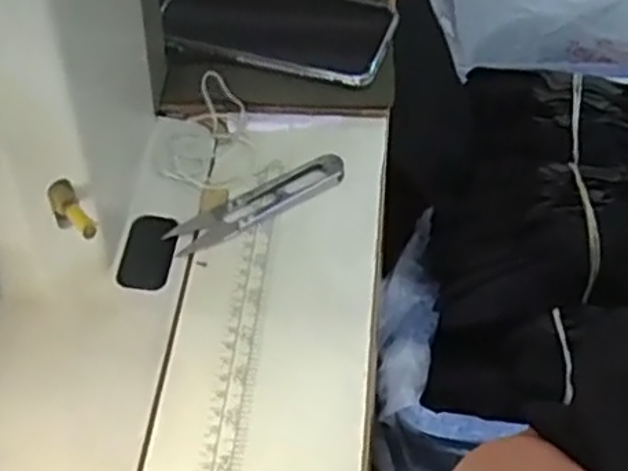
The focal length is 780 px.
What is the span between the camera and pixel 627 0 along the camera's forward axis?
764 millimetres

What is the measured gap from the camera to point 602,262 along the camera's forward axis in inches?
22.08

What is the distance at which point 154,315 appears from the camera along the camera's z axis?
45.0 cm

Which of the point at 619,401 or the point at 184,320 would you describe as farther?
the point at 184,320

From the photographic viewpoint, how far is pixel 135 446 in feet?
1.309

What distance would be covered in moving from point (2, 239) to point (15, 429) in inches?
3.74

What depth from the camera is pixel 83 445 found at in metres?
0.398

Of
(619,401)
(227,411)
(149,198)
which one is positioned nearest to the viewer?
(619,401)

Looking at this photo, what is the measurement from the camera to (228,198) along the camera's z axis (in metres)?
0.495

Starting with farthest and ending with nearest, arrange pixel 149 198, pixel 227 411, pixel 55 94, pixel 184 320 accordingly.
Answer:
1. pixel 149 198
2. pixel 184 320
3. pixel 227 411
4. pixel 55 94

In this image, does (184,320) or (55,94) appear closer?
(55,94)

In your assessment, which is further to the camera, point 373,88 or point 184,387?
point 373,88

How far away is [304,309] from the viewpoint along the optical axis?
1.477 feet

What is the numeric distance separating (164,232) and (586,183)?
12.85 inches

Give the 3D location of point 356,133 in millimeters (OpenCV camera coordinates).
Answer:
(29, -68, 527)

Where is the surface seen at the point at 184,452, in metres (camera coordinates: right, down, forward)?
(-0.065, 0.110, 0.394)

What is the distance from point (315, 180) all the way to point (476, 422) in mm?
234

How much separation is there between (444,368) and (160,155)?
26.4 centimetres

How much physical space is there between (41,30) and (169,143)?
0.199 meters

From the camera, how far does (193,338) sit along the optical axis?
1.441ft

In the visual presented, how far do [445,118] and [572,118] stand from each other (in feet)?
0.358

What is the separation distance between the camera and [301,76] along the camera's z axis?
53.8 centimetres

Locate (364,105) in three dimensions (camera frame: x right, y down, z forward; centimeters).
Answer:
(3.5, -8.8, 53.2)
